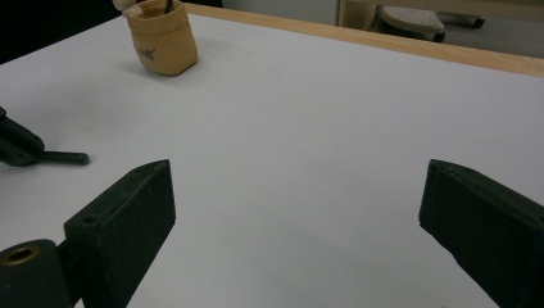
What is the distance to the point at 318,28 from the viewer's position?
1.638 ft

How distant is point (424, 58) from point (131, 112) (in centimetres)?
37.3

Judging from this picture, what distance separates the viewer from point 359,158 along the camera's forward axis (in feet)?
0.815

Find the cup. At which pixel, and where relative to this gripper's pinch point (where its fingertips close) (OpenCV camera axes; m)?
[161,39], offset (-0.146, -0.149, 0.233)

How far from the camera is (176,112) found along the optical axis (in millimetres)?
321

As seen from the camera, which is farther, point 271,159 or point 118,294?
point 271,159

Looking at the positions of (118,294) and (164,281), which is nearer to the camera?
(118,294)

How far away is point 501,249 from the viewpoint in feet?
0.229

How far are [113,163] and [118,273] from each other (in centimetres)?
24.1

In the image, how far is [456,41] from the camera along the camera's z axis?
63.66 inches

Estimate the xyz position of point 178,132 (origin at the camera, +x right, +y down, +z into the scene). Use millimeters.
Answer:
(-98, -22, 295)

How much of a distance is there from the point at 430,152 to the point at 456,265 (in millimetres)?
103

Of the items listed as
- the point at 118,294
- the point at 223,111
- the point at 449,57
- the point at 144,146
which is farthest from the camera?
the point at 449,57

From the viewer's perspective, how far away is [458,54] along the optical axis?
0.398 m

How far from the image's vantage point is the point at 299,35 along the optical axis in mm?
441

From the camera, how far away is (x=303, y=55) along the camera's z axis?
1.286 feet

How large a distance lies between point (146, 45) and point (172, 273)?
28.6cm

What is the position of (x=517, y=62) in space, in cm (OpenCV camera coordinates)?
(33.0, -12.2, 37.1)
